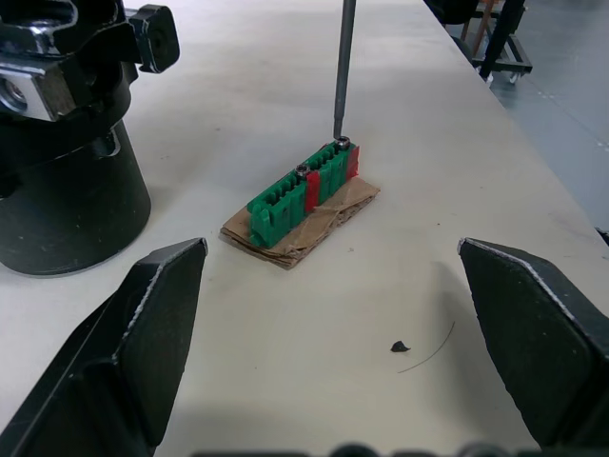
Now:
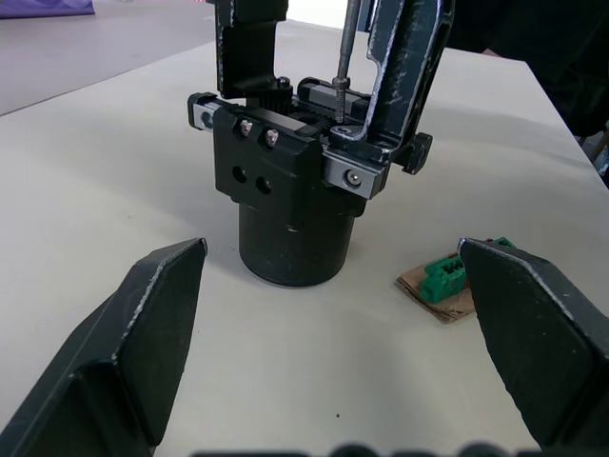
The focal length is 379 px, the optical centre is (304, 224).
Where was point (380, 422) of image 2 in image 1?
[193, 436]
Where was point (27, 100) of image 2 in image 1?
out of view
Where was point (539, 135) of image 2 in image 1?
[393, 23]
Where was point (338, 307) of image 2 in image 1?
hidden
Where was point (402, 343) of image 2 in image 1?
[228, 312]
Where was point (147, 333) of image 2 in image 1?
on the gripper
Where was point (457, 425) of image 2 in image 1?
[298, 403]
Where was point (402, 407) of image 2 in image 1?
[226, 403]
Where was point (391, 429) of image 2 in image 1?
[209, 442]
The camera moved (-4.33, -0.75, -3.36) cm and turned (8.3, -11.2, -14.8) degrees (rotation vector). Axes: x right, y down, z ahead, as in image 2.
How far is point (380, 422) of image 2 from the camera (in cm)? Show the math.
Same point in image 1: (193, 436)
Lens distortion: small
With the camera's turn undone = (193, 436) rotated by (-8.3, 11.2, 14.8) degrees = (204, 472)
Disparity in x = 204 - 380 = -176 px
Pixels from centre = 204 - 304 = -100 px
Depth = (focal length * move right - pixels from centre * move ahead) / disparity = (379 * (-4.33) - (-100) * (-3.36)) / (-176) = (-1641.07 - 336) / (-176) = -1977.07 / (-176) = 11.2 cm
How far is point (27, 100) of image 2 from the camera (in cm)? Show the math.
Same point in image 1: out of view, so can't triangulate
Depth by eye ≈ 26.7 cm
